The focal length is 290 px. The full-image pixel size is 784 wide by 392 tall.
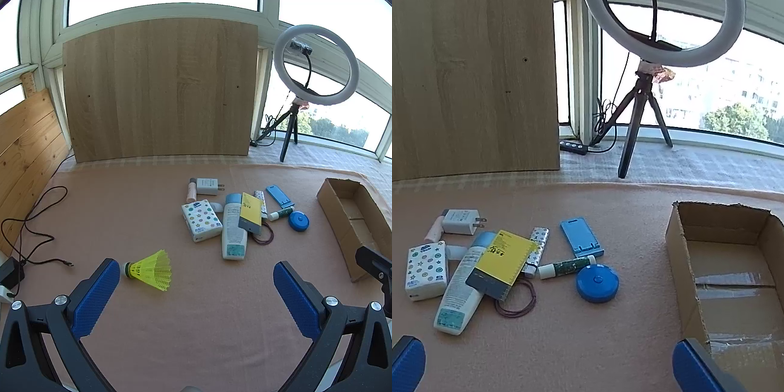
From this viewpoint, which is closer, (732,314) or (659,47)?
(732,314)

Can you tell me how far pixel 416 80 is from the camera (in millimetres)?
446

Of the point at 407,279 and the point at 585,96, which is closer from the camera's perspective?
the point at 407,279

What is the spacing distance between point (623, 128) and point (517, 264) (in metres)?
0.436

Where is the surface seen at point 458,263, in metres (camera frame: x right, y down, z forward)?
(-0.170, 0.085, 0.356)

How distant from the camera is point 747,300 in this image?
0.320 meters

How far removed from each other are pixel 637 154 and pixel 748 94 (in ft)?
1.155

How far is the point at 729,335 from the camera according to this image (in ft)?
0.923

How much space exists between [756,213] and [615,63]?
0.404 metres

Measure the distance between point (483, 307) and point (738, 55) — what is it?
28.73 inches

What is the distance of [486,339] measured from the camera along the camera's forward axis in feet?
0.885

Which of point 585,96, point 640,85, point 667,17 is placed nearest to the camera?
point 667,17

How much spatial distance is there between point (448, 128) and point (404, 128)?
0.096 m

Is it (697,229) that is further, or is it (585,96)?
(585,96)

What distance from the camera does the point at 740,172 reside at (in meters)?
0.591

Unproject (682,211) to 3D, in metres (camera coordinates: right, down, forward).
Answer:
(0.125, 0.016, 0.376)

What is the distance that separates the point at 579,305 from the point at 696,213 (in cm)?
19.6

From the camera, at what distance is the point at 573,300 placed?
1.043 ft

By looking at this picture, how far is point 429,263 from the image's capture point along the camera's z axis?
317mm

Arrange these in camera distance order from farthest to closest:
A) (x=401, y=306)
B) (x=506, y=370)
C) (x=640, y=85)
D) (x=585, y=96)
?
(x=585, y=96)
(x=640, y=85)
(x=401, y=306)
(x=506, y=370)

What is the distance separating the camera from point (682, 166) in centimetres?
58.4

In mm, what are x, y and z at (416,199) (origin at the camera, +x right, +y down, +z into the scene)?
(-306, -4, 471)

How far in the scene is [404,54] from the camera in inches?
16.56
